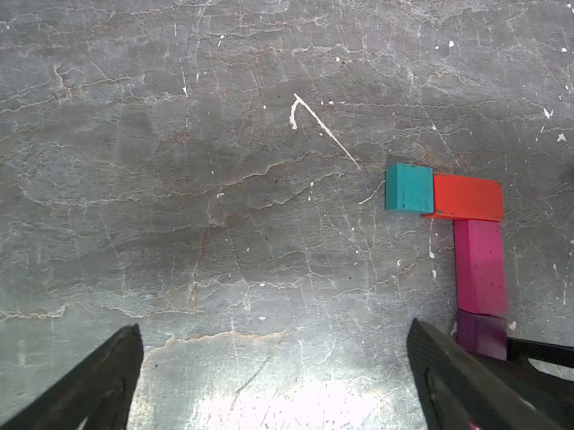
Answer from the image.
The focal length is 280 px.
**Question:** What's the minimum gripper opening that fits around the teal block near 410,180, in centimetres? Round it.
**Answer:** I'd estimate 3 cm.

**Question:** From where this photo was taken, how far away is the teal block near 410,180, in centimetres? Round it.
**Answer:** Approximately 19 cm.

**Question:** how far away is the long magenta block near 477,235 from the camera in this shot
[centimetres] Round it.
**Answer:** Roughly 20 cm from the viewpoint.

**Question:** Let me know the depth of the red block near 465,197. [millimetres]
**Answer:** The camera is 202 mm from the red block near 465,197.

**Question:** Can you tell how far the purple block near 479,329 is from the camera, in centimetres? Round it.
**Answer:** Its depth is about 19 cm.

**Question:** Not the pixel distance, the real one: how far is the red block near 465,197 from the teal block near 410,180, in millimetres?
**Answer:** approx 46 mm

